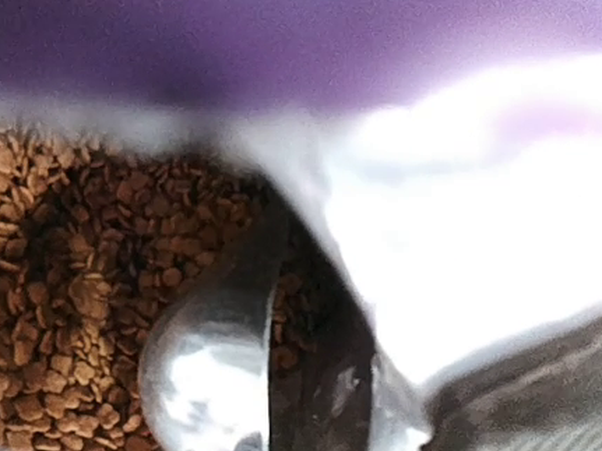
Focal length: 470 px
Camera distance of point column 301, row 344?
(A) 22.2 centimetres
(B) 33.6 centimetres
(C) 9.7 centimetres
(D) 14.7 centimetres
D
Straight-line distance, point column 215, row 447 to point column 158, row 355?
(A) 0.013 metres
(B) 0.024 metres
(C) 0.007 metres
B
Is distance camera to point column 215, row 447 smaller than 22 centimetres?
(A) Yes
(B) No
A
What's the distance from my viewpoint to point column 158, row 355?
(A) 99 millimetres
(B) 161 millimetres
A
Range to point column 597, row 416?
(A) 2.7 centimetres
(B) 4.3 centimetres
A
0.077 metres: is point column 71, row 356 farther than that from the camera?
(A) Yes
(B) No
A
